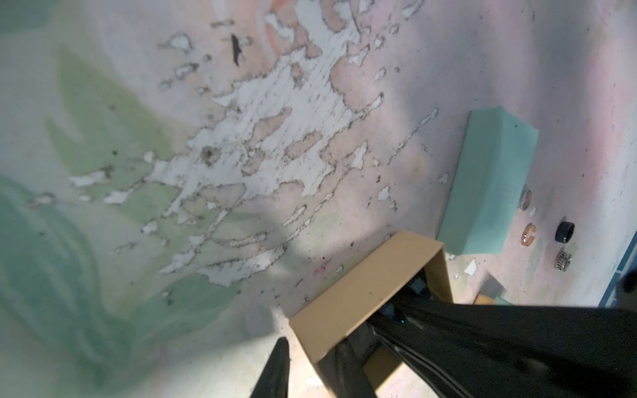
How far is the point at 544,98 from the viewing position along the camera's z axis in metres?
0.16

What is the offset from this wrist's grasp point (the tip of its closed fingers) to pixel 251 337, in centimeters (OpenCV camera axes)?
(-2.6, -0.1, 0.1)

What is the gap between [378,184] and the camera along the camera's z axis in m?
0.11

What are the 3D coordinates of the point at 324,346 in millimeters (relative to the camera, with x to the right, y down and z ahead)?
(5, 49, 87)

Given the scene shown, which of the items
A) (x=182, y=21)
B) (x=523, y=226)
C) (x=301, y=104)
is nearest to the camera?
(x=182, y=21)

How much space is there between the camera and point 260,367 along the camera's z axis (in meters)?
0.10

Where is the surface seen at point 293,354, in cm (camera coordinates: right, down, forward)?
(-0.9, 6.4, 10.9)

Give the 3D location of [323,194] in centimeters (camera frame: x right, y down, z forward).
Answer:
(0.5, -0.7, 9.6)

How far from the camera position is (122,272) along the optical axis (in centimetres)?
6.9

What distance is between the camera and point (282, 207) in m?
0.09

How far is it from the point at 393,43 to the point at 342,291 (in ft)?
0.34

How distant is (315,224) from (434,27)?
101 mm

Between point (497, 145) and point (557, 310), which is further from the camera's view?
point (497, 145)

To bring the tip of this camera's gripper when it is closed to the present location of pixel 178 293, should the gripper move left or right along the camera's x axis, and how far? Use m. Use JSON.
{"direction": "left", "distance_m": 0.046}

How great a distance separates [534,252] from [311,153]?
27.7cm

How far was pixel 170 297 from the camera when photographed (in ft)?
0.25

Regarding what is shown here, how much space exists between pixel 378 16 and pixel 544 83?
15.8 cm

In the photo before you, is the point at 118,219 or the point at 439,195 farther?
the point at 439,195

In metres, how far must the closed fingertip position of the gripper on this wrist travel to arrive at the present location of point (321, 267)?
0.03

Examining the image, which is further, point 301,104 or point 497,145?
point 497,145

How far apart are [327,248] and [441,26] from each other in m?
0.11

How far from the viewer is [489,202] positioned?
12.8cm

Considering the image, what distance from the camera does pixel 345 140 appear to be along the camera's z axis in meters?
0.10

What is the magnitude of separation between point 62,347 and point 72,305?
13 mm

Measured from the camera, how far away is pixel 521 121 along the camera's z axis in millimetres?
125

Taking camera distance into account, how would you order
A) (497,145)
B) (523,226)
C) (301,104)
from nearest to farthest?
(301,104)
(497,145)
(523,226)

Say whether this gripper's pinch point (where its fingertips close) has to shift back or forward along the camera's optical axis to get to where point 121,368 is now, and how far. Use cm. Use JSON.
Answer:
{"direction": "back", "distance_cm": 2.0}
